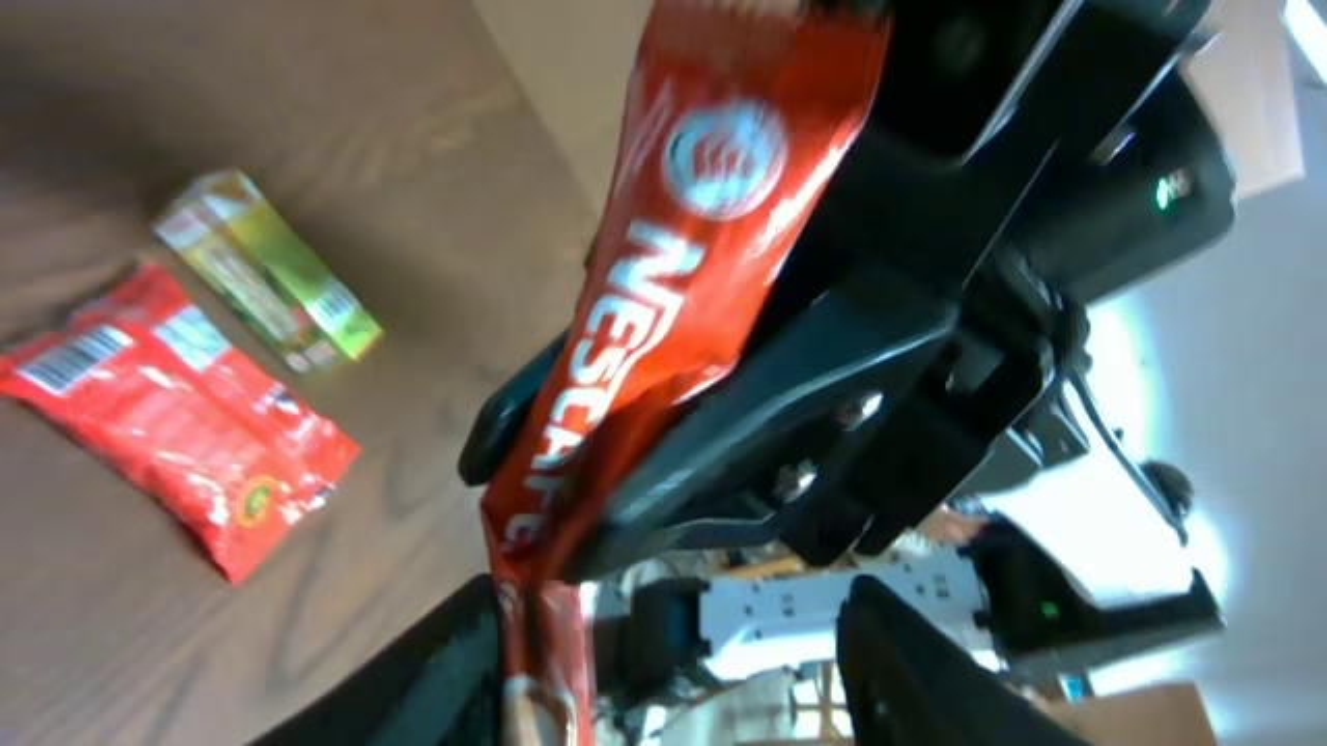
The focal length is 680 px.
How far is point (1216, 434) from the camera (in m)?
2.888
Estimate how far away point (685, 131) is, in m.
0.081
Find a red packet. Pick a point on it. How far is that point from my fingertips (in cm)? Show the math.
Where the fingertips would meet: pixel (662, 612), depth ≈ 9.5 cm
Red packet: pixel (135, 376), depth ≈ 34.7 cm
Ahead = object depth − fingertip depth = 34.7 − 9.5 = 25.2 cm
Right of the fingertips ≈ -27.7 cm
Down from the fingertips ≈ -3.3 cm
Straight-line distance = √(ahead² + right² + down²) = √(25.2² + (-27.7)² + (-3.3)²) = 37.6 cm
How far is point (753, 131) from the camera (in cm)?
7.9
